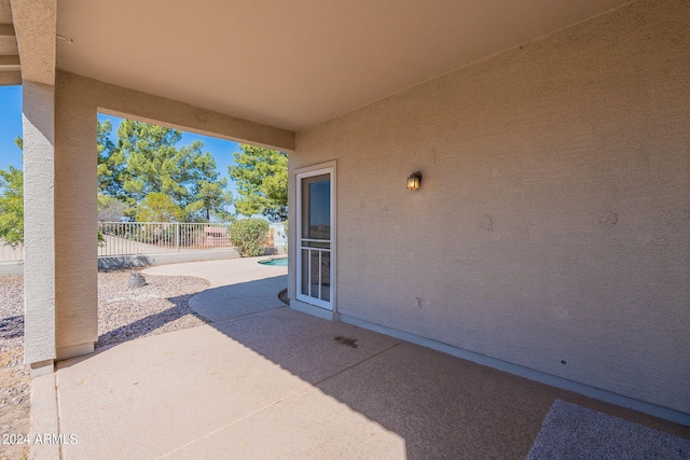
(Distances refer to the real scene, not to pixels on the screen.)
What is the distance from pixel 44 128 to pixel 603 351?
556 centimetres

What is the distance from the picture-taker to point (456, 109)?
10.8 feet

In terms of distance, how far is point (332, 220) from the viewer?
4.84 meters

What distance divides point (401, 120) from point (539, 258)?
7.51 feet

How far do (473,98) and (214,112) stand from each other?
3.66 meters

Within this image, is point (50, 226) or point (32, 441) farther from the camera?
point (50, 226)

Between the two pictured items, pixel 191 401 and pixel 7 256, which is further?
pixel 7 256

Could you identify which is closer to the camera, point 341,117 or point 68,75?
point 68,75

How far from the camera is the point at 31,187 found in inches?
114

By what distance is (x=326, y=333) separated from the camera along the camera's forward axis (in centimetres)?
419

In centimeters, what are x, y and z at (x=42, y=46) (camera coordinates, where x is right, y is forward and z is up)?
(-247, 239, 150)

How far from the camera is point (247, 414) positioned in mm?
2328

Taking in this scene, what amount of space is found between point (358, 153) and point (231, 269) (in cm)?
768

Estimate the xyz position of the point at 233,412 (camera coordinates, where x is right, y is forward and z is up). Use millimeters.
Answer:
(-895, 2352, -1462)

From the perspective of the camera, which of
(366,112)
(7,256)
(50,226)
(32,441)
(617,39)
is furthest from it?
(7,256)

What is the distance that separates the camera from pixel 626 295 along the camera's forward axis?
7.64 feet

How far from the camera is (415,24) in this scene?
2518mm

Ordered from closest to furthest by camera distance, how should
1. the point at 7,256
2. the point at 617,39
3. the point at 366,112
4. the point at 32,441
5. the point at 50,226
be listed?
1. the point at 32,441
2. the point at 617,39
3. the point at 50,226
4. the point at 366,112
5. the point at 7,256

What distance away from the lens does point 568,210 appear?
102 inches

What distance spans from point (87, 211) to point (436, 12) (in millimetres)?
4125

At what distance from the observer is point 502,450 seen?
1945 mm

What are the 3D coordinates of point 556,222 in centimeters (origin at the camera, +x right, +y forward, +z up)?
(192, 265, 7)

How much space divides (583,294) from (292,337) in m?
3.27
